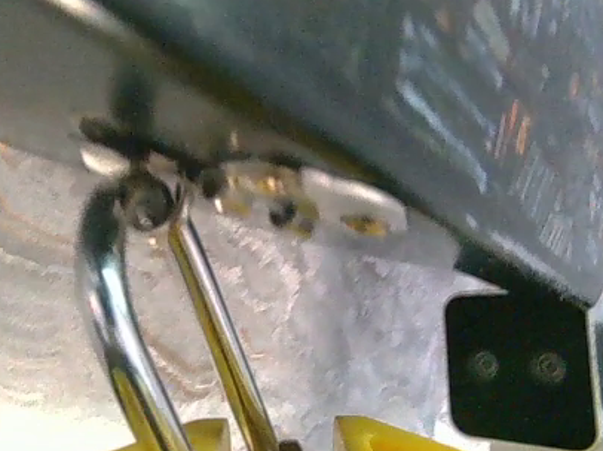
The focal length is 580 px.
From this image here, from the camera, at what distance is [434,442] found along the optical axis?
0.080 m

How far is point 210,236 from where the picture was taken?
15.4 centimetres

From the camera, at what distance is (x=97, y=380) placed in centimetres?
13.1

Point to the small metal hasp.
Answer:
(293,192)

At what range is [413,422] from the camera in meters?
0.296

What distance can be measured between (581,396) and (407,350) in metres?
0.128

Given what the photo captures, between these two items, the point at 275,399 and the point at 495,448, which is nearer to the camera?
the point at 495,448

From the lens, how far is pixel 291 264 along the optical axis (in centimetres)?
18.7

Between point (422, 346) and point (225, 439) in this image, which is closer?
point (225, 439)

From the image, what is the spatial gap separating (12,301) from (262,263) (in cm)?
7.8

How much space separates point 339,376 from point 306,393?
2.2cm

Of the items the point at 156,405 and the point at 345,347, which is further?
the point at 345,347

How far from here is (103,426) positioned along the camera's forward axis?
134 mm

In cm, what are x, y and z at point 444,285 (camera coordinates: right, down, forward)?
(7.2, 3.1, 30.0)

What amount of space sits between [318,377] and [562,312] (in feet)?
0.298

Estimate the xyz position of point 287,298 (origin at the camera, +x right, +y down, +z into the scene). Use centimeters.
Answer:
(-0.5, 2.4, 18.7)

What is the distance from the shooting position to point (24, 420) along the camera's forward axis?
0.117m

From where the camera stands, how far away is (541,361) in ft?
0.511
